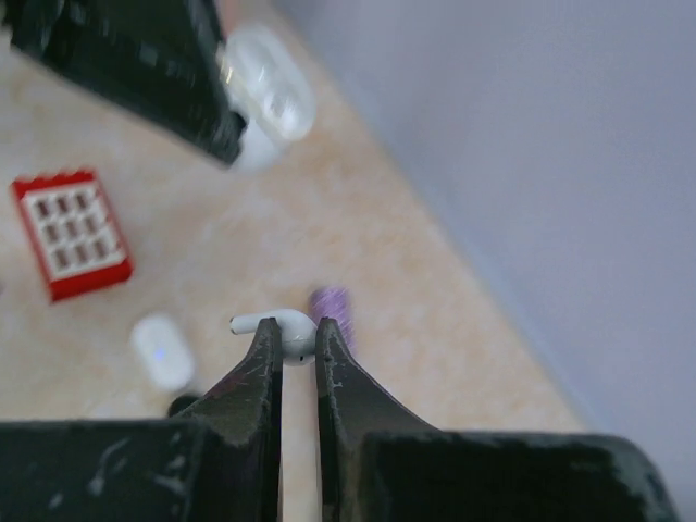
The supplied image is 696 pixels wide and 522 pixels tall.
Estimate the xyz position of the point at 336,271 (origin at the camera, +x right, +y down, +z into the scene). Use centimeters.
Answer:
(-1.4, 1.1, 52.1)

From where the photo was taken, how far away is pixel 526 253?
0.62 metres

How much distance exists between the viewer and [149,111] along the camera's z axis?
182 mm

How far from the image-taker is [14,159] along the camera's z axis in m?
0.39

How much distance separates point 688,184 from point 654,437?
345mm

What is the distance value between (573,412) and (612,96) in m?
0.40

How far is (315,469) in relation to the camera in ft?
1.38

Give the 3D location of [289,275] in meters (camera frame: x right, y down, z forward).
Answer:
(-0.061, 0.015, 0.487)

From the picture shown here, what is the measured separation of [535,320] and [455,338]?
0.15 meters

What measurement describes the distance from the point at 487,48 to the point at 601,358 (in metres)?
0.41

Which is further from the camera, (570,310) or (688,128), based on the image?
(570,310)

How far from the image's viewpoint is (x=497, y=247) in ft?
2.12

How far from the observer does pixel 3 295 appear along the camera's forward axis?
13.52 inches

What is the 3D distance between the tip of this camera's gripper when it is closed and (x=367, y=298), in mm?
382

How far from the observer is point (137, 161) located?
1.461ft

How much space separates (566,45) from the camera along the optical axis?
49.0 centimetres

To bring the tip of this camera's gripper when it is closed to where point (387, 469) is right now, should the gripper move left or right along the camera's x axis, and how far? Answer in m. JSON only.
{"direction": "right", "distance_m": 0.017}

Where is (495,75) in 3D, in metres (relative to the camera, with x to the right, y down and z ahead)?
(0.167, -0.211, 0.547)

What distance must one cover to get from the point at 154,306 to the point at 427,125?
416mm

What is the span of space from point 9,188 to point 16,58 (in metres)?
0.14

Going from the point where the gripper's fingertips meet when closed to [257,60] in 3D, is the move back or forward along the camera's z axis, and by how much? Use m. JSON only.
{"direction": "forward", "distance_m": 0.050}

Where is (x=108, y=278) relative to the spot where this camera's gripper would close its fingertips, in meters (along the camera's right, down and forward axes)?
(-0.178, -0.007, 0.215)

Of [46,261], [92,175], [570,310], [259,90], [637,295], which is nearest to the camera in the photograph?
[259,90]

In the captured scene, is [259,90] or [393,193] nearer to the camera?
[259,90]

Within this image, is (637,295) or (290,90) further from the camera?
(637,295)

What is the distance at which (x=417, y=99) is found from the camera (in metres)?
0.62

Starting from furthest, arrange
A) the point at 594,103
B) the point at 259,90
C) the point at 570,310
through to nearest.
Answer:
the point at 570,310 → the point at 594,103 → the point at 259,90
